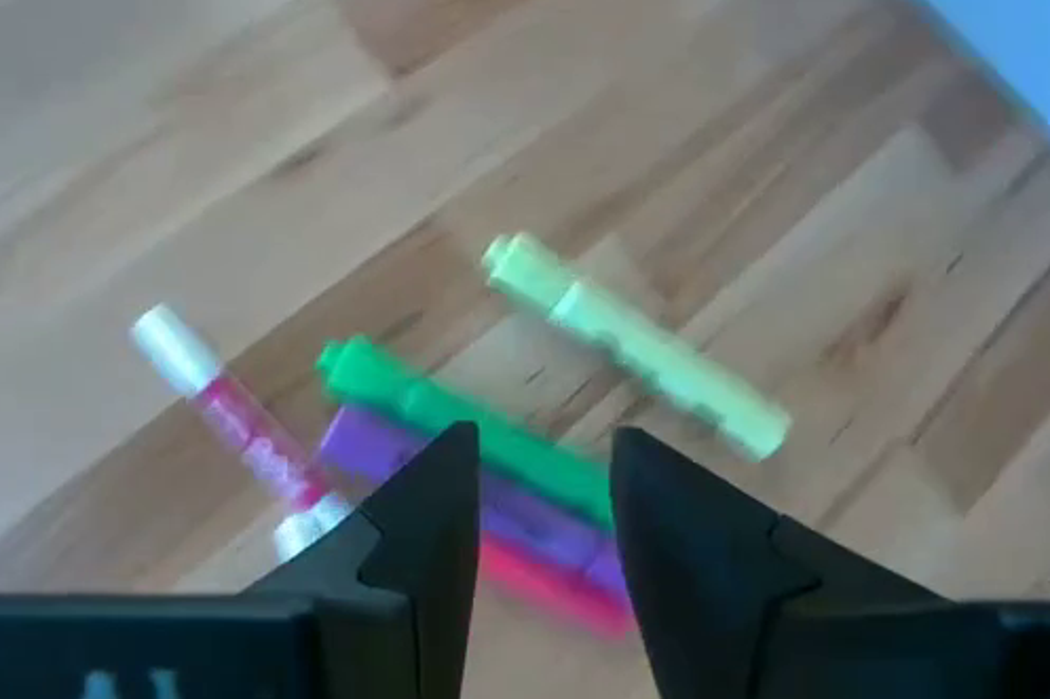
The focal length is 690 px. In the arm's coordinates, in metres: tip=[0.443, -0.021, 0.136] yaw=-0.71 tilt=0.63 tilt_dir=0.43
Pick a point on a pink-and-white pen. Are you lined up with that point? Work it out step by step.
Pink-and-white pen: at (252, 433)
Spot straight below the gripper: (419, 476)
Gap right in the picture: about -0.052 m
Gap up in the picture: about 0.013 m
Picture right, in the arm's axes = (cos(yaw), sin(yaw)) = (cos(-0.71), sin(-0.71)) = (0.758, -0.652)
Picture up, in the arm's axes = (-sin(yaw), cos(yaw)) = (0.652, 0.758)
Move = gap right * picture right + gap up * picture up = -0.052 * (0.758, -0.652) + 0.013 * (0.652, 0.758) = (-0.031, 0.044) m
Target = tip + move = (0.443, -0.021) + (-0.031, 0.044) = (0.412, 0.023) m
Length of the move = sqrt((-0.031)^2 + 0.044^2) = 0.054 m
Lined up (within 0.02 m)? 0.054 >= 0.02, so no
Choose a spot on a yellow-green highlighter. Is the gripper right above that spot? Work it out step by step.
Yellow-green highlighter: at (529, 273)
Spot straight below the gripper: (419, 476)
Gap right in the picture: about 0.032 m
Gap up in the picture: about 0.067 m
Picture right, in the arm's axes = (cos(yaw), sin(yaw)) = (cos(-0.71), sin(-0.71)) = (0.758, -0.652)
Picture up, in the arm's axes = (-sin(yaw), cos(yaw)) = (0.652, 0.758)
Move = gap right * picture right + gap up * picture up = 0.032 * (0.758, -0.652) + 0.067 * (0.652, 0.758) = (0.068, 0.030) m
Target = tip + move = (0.443, -0.021) + (0.068, 0.030) = (0.511, 0.009) m
Length of the move = sqrt(0.068^2 + 0.030^2) = 0.074 m
Lined up (within 0.02 m)? 0.074 >= 0.02, so no
